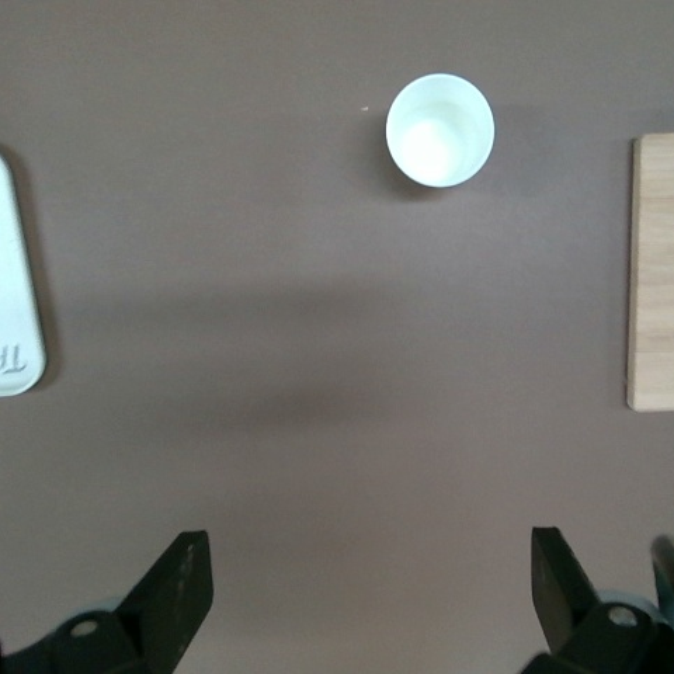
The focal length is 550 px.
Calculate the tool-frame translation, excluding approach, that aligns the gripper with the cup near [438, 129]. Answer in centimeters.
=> You'd move 4.1 centimeters to the right and 19.9 centimeters up.
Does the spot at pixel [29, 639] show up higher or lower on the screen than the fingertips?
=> The spot at pixel [29, 639] is lower in the picture.
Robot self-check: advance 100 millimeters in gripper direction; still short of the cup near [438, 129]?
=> Yes
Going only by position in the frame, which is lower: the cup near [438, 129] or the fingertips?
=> The fingertips are lower in the frame.
